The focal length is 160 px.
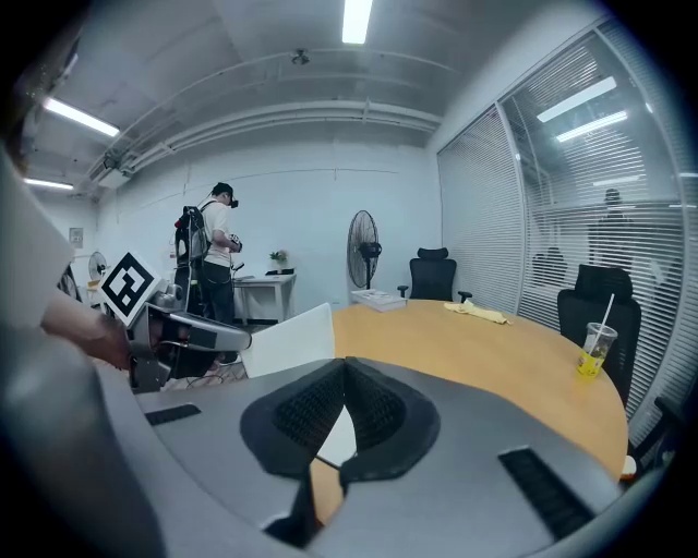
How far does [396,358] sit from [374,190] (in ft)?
7.03

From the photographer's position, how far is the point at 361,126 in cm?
191.9

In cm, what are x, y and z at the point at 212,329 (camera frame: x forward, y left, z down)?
(14.9, 15.1, 6.2)

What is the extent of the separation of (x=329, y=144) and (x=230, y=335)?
2.59 meters

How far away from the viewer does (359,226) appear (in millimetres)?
1906

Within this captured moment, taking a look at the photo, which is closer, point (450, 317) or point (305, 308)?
point (450, 317)

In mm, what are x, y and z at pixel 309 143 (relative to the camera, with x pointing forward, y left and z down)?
(1911, 525, -1837)

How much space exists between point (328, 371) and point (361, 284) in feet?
6.42

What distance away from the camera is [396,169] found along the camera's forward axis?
6.595ft

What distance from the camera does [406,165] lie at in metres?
2.00

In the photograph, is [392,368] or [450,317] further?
[450,317]

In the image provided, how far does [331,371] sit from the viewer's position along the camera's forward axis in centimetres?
9.0

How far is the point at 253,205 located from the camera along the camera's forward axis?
1.97 metres

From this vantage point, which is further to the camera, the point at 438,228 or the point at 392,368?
the point at 438,228

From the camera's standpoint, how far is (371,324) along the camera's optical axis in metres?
0.60

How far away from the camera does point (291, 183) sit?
197.5 cm

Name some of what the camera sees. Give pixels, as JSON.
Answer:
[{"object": "raised cover", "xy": [290, 340]}]

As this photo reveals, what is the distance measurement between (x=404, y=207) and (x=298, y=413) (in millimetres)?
2351
